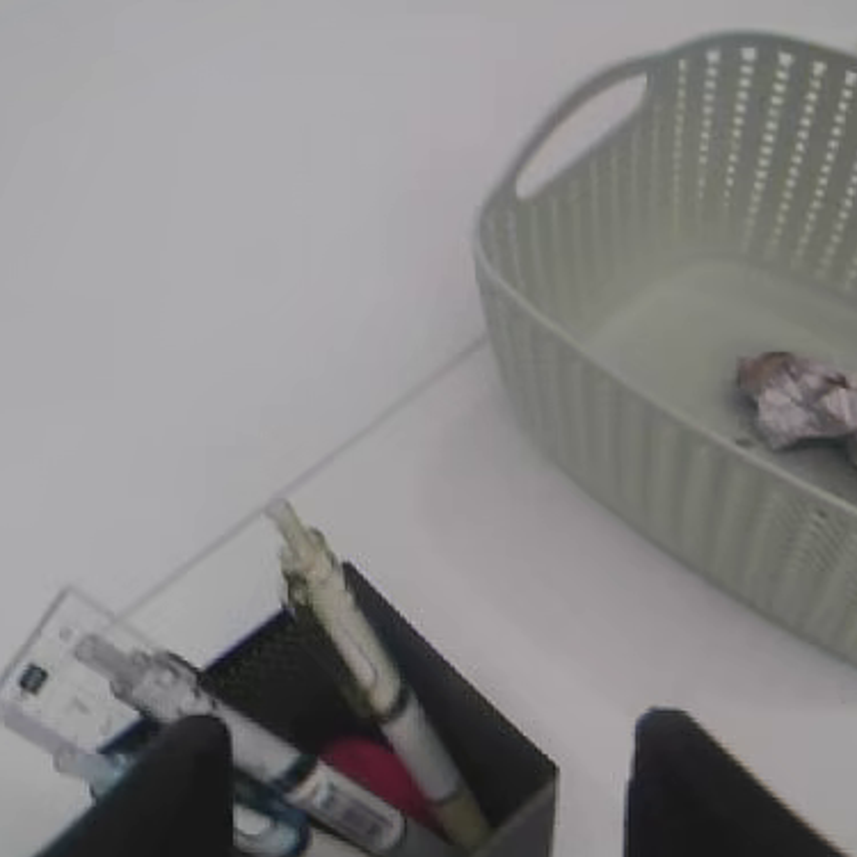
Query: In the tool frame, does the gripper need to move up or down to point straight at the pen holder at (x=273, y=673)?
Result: down
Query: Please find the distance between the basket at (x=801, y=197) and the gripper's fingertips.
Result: 0.348 m
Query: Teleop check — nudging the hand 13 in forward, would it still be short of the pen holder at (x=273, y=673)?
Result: no
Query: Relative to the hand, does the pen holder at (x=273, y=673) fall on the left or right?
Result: left
